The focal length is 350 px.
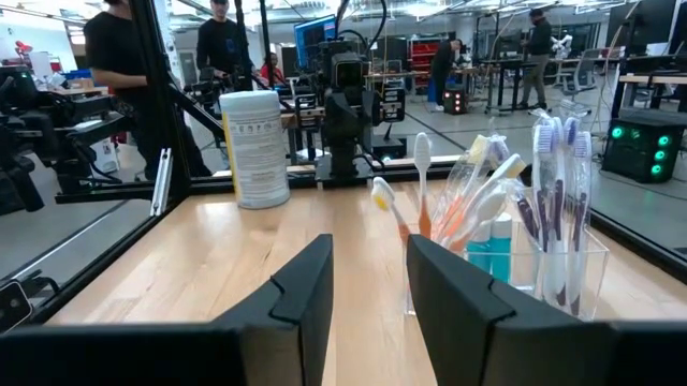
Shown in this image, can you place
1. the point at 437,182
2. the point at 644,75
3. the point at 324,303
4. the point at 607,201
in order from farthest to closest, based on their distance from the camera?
the point at 644,75, the point at 607,201, the point at 437,182, the point at 324,303

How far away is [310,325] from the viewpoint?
0.207 ft

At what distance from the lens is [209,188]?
77.0cm

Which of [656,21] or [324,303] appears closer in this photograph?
[324,303]

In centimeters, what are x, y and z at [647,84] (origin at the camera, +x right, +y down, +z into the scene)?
(262.3, -90.9, 296.0)

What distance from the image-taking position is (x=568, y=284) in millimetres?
333

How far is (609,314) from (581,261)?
7.0 centimetres

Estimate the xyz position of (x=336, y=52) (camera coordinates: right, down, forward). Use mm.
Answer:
(-10, -243, 609)

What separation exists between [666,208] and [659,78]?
115.6cm

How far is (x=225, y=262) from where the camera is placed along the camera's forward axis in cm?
48.5

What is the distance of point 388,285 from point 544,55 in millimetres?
5984

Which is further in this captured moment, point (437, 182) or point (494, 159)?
point (437, 182)

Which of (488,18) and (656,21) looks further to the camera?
(488,18)

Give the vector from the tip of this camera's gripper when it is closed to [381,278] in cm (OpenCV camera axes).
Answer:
(3.8, 8.9, 31.5)

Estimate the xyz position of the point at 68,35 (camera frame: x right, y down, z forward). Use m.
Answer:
(-3.669, -2.068, 4.623)

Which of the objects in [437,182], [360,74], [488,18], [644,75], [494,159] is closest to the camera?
[494,159]

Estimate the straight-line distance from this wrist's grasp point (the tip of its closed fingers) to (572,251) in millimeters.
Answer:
306

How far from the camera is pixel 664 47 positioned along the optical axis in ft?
10.30

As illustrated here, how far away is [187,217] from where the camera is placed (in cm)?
65.4

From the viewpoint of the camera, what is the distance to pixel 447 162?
807mm

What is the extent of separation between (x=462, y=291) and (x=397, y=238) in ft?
1.49

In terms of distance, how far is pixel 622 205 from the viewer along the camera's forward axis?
255.0cm

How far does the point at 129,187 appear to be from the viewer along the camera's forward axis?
2.607 ft

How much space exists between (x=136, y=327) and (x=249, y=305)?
29 mm

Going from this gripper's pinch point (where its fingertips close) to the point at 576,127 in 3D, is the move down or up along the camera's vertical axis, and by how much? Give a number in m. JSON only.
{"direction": "up", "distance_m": 0.080}

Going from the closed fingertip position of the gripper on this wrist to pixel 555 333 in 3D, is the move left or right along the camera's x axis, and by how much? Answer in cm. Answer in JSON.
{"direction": "right", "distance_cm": 1.8}

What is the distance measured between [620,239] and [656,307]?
0.14 m
